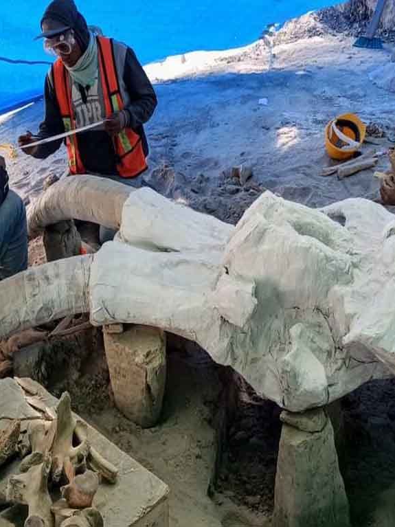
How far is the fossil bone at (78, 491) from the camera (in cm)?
178.6
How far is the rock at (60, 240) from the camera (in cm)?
390.4
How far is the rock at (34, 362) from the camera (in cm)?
304.7
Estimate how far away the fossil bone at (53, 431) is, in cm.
202.0
